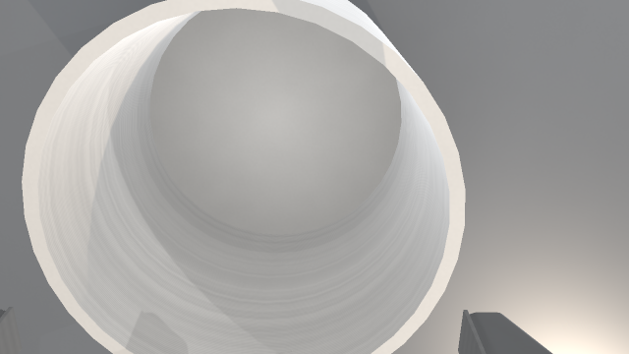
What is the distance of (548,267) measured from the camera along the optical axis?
209 mm

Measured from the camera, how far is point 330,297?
15.6 centimetres

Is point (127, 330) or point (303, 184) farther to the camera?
point (303, 184)

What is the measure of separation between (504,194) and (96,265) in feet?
0.435

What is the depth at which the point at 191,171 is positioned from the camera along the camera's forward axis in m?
0.194

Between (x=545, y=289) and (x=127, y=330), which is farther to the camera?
(x=545, y=289)

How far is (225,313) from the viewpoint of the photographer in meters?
0.154

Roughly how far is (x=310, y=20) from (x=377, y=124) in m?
0.089

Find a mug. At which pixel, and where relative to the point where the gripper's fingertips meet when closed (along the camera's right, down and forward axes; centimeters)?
[244, 183], offset (-1.1, -2.2, 10.1)

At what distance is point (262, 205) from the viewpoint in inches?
7.80

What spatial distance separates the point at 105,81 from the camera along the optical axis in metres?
0.131

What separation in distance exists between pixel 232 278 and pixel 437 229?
71mm

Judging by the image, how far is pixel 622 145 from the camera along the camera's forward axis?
193 mm

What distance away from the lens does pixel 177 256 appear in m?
0.167

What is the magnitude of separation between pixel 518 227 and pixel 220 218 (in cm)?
10.3

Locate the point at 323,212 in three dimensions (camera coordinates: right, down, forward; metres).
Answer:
(0.003, 0.012, 0.199)

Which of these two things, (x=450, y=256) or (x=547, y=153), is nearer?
(x=450, y=256)

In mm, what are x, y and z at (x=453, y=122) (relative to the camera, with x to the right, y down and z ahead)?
(45, -18, 191)
